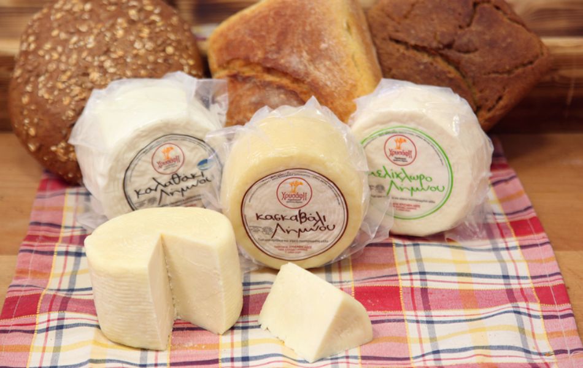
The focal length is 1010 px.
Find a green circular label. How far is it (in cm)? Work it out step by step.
Pixel: (409, 171)
Endpoints: (377, 130), (438, 209)
Size in pixels = sqrt((438 - 377)**2 + (209 - 130)**2) = 100 px
Actual size ~ 9.1 cm
Distance = focal length * actual size / size in pixels = 1010 * 9.1 / 100 = 91.9 cm
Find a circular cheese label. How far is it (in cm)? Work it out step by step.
Pixel: (294, 214)
Endpoints: (241, 214), (347, 214)
Size in pixels = 347 - 241 = 106 px
Actual size ~ 9.2 cm
Distance = focal length * actual size / size in pixels = 1010 * 9.2 / 106 = 87.7 cm
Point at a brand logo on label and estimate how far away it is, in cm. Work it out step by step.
Pixel: (294, 192)
Endpoints: (275, 193), (312, 192)
Size in pixels = sqrt((312 - 275)**2 + (193 - 192)**2) = 37 px
Actual size ~ 3.1 cm
Distance = focal length * actual size / size in pixels = 1010 * 3.1 / 37 = 84.6 cm
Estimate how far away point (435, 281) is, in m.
0.880
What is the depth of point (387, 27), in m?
1.002
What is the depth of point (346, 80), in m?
0.949
